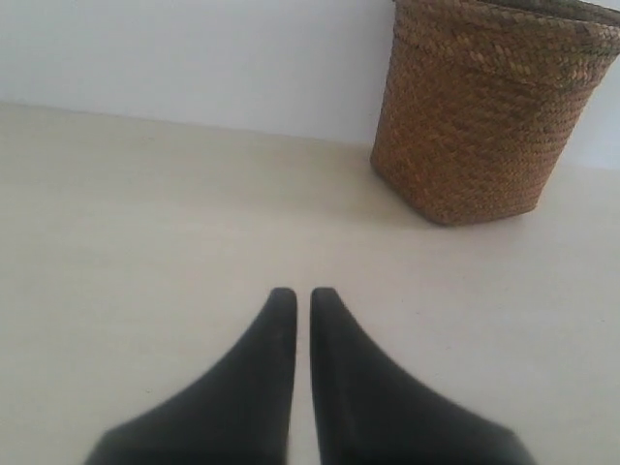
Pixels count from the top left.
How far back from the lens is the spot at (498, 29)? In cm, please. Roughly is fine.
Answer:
40 cm
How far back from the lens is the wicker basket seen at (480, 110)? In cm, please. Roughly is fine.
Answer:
46 cm
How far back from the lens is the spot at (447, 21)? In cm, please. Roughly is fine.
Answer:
43 cm
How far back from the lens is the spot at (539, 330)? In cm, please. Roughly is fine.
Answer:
41 cm
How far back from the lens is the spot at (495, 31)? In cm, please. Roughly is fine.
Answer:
41 cm
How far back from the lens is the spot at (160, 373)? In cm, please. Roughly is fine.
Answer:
32 cm
